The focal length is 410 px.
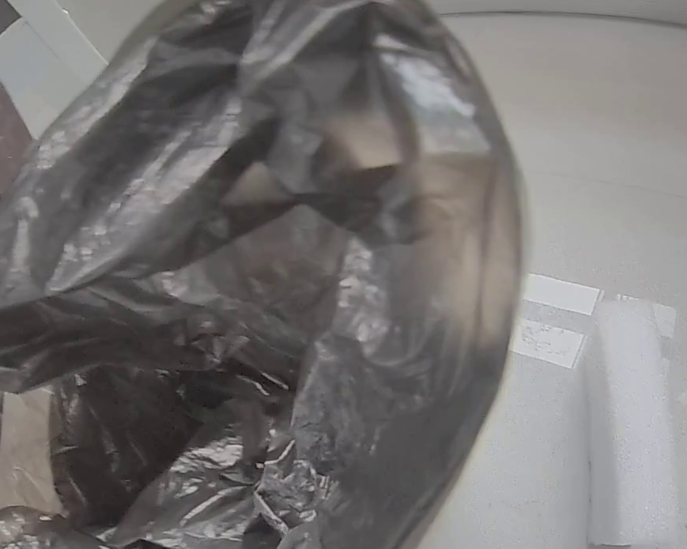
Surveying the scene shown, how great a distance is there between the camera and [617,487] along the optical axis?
0.21m

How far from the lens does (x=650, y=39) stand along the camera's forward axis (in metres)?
0.57

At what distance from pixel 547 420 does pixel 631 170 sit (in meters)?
0.33

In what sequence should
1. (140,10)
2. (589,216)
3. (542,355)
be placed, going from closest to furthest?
(542,355), (589,216), (140,10)

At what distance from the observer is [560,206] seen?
444 millimetres

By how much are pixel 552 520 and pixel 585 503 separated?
3.1 centimetres

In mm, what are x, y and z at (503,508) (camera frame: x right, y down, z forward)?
(136, 190, 294)

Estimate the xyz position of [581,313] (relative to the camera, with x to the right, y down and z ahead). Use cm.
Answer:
(23.3, 3.4, 36.7)

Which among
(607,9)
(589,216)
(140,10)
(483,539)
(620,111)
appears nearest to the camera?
(483,539)

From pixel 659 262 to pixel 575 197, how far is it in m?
0.12

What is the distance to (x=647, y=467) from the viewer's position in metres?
0.20

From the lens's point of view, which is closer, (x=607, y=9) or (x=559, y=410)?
(x=559, y=410)

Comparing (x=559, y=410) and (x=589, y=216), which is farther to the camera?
(x=589, y=216)

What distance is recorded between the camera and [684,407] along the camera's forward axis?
28.5 cm

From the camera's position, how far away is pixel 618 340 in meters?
0.26

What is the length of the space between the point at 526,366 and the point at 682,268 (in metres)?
0.20

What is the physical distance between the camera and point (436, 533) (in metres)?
0.30

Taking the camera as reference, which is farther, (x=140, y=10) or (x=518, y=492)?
(x=140, y=10)

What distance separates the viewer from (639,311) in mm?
259

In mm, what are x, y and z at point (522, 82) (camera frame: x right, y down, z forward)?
(284, -305, 593)

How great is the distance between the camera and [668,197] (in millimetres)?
400

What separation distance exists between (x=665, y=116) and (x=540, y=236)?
290mm

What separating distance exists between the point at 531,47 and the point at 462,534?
2.432ft
